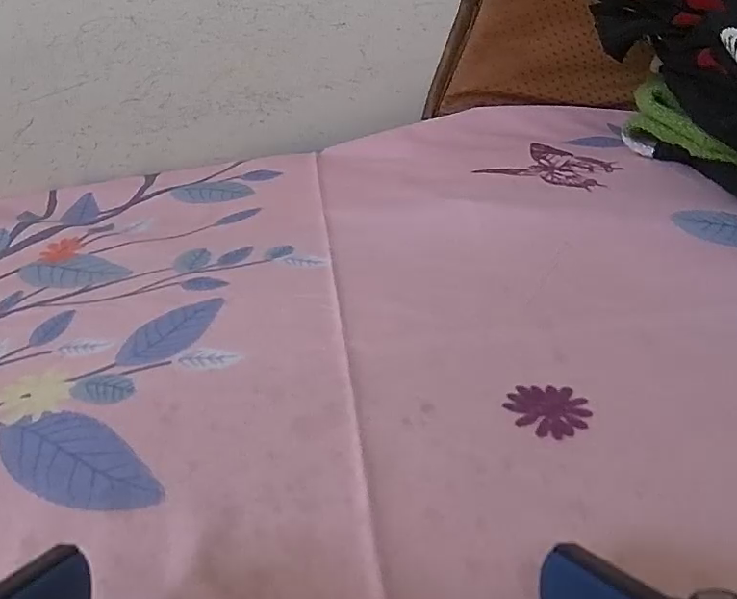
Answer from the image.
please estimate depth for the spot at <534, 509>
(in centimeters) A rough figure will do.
18
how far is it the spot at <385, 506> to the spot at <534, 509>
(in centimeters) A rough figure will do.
4
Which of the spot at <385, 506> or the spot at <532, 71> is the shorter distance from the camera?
spot at <385, 506>
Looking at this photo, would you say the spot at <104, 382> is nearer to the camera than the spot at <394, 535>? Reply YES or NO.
NO
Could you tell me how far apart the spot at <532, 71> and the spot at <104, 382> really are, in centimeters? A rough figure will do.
34
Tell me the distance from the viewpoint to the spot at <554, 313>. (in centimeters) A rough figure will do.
26
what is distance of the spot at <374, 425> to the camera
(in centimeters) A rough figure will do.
22
